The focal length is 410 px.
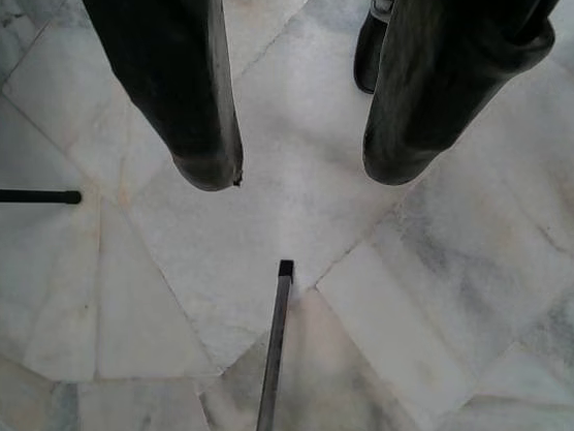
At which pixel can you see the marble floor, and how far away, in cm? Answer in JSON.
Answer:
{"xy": [293, 231], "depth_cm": 64.6}

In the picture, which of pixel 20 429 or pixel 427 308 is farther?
pixel 20 429

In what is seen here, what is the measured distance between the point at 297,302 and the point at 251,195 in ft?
0.602

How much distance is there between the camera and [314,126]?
24.65 inches

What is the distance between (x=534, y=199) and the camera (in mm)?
599

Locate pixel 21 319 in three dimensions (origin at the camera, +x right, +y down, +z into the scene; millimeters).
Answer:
(-479, 188, 735)

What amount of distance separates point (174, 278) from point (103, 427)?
308mm

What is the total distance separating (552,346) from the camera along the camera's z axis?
2.008 ft

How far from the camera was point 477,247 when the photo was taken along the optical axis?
61.5 cm

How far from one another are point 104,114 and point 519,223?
669 millimetres

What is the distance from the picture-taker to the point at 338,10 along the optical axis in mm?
605

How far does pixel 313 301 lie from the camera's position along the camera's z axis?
0.652m

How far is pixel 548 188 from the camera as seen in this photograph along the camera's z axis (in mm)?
596

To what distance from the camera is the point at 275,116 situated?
631 mm

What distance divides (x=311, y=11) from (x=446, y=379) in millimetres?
594

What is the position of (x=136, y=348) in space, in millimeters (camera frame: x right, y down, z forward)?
(-257, 228, 703)
